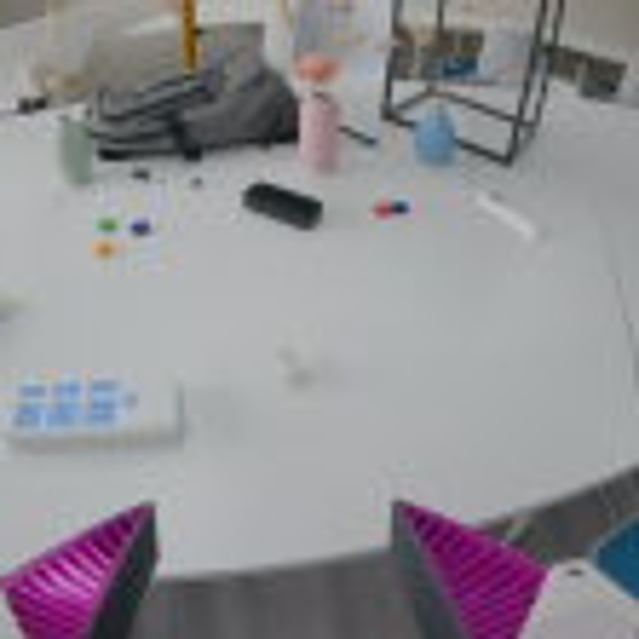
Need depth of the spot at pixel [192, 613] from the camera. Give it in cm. Depth: 107.6 centimeters.
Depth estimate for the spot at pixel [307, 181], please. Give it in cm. Looks like 95.0 centimeters.
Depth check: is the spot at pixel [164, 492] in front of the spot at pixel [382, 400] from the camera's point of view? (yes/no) Yes
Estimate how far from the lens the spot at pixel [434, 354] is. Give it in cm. Its depth is about 64.8 centimeters.
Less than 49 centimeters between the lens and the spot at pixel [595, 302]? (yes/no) No
